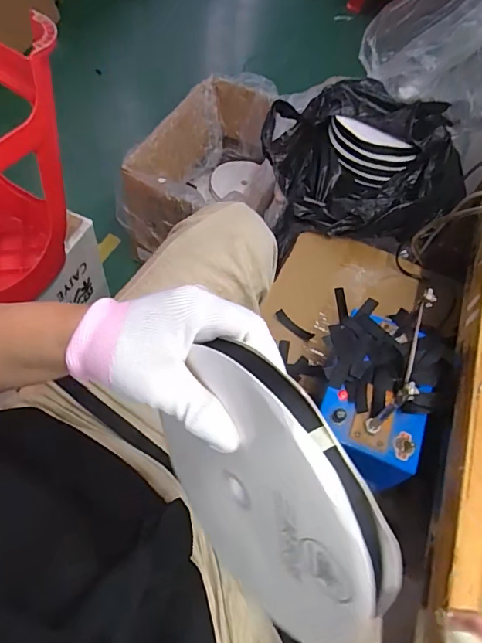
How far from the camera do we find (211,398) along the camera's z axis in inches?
9.96

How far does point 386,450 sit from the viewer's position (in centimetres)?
47.4

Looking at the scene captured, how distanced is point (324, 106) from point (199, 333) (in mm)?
748

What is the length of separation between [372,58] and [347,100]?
3.90 inches

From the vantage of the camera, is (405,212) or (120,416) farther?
(405,212)

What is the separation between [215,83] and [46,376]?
4.003 ft

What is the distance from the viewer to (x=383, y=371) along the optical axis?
1.673 feet

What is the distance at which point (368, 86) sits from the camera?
0.837m

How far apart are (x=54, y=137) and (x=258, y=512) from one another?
29.29 inches

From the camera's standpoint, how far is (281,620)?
0.290m

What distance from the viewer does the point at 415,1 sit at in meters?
0.677

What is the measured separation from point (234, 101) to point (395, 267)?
803 millimetres

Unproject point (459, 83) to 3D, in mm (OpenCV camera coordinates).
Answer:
(372, -404, 761)

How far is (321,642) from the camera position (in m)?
0.257

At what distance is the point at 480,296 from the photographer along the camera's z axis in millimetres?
496

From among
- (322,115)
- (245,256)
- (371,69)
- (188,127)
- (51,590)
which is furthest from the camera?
(188,127)

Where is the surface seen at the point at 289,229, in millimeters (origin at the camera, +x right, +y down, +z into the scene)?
(89, -170, 829)

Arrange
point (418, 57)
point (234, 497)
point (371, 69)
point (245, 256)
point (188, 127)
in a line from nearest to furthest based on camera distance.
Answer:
point (234, 497), point (245, 256), point (418, 57), point (371, 69), point (188, 127)

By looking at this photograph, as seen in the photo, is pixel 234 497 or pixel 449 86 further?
pixel 449 86

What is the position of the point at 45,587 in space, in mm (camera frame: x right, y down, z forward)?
(-99, 134, 226)

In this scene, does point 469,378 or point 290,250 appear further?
point 290,250

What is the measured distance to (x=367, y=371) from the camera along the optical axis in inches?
20.17

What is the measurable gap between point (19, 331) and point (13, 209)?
29.81 inches
